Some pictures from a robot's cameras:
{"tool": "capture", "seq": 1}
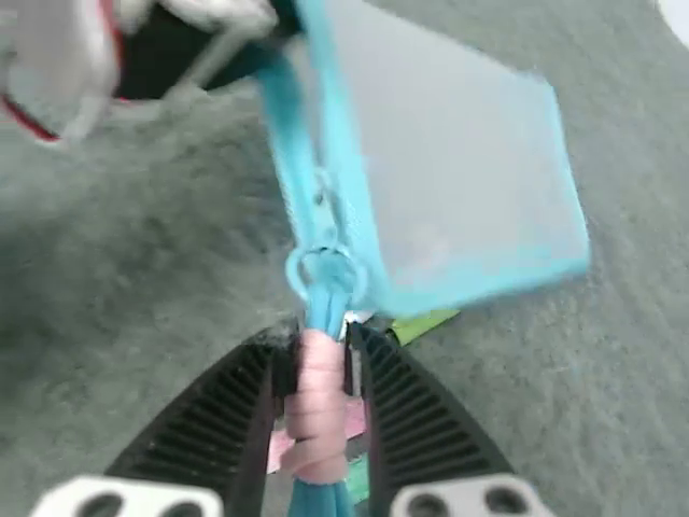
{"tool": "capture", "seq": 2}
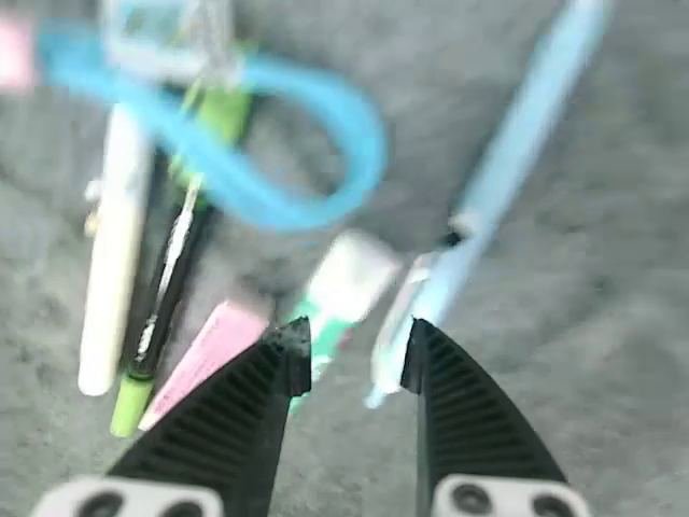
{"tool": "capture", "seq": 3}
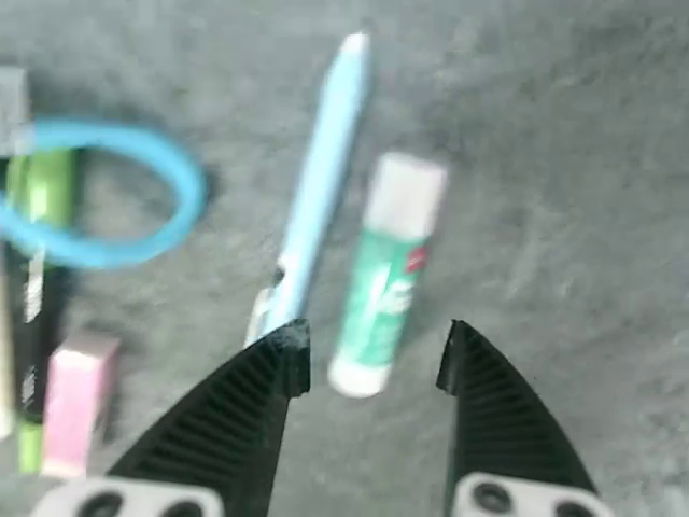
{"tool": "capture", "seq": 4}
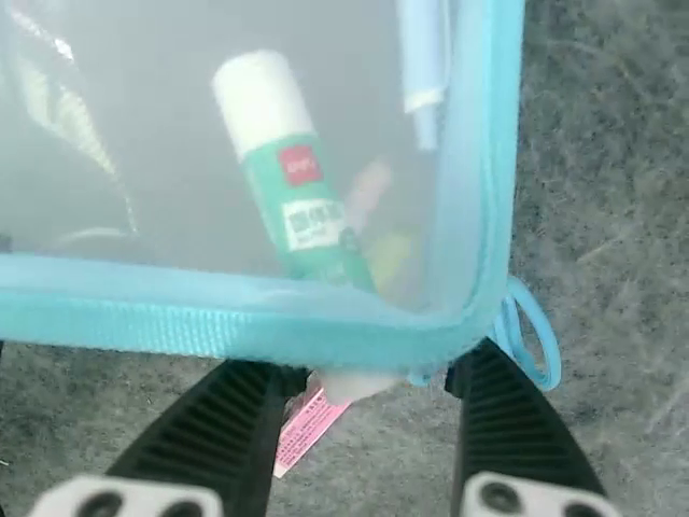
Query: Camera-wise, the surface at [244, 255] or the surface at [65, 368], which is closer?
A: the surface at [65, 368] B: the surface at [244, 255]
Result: B: the surface at [244, 255]
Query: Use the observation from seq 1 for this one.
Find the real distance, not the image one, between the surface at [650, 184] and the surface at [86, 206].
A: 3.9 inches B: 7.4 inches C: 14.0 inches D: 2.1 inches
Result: C: 14.0 inches
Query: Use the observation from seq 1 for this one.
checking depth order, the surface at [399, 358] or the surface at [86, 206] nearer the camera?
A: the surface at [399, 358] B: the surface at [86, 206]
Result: A: the surface at [399, 358]
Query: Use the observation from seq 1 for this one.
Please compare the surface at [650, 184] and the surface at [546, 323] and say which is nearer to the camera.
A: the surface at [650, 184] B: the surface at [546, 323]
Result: B: the surface at [546, 323]
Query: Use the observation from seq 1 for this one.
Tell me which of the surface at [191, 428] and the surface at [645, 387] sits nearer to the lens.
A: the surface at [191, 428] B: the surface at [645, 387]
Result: A: the surface at [191, 428]
